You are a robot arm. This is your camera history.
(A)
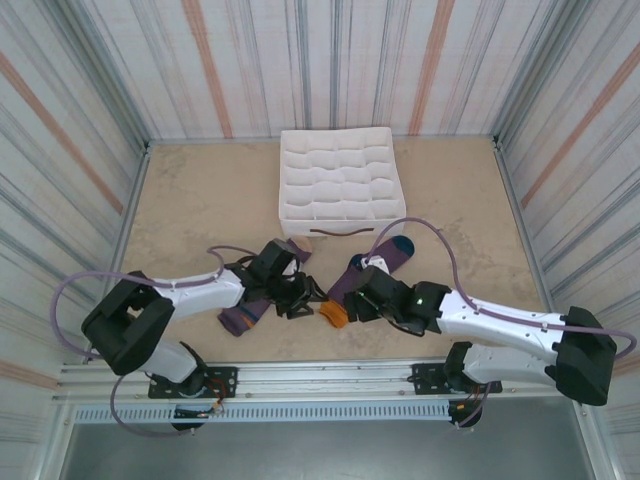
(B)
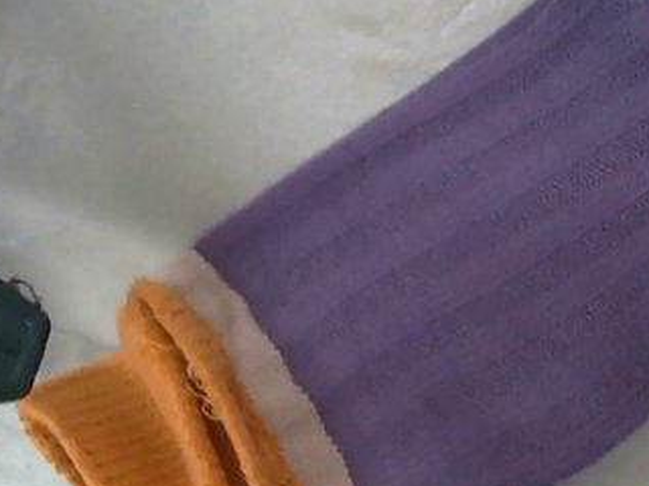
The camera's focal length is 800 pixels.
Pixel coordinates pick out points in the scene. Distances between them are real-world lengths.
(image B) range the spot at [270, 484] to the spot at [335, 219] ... 6.3 cm
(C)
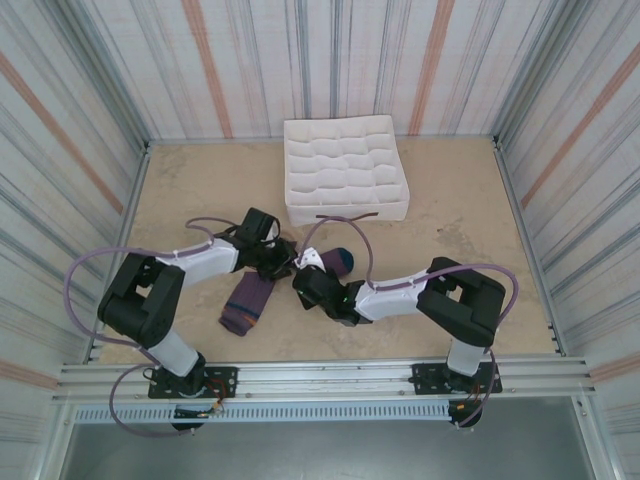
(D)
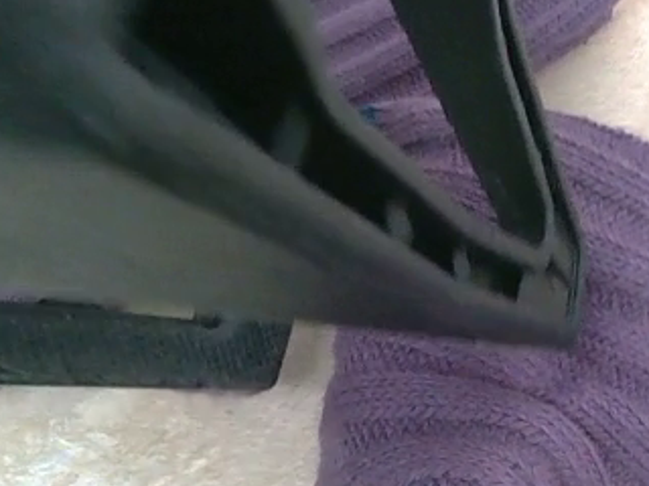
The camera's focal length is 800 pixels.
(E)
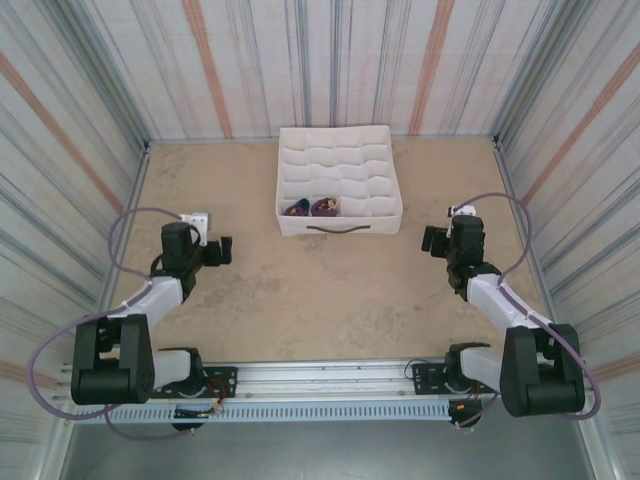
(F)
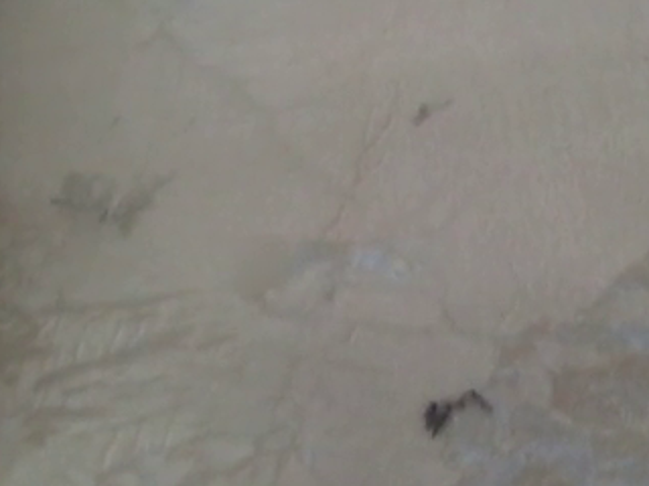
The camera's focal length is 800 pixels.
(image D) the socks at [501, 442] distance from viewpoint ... 8.8 cm
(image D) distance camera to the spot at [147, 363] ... 10.9 cm
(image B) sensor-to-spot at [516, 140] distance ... 17.7 cm
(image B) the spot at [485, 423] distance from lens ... 16.6 cm
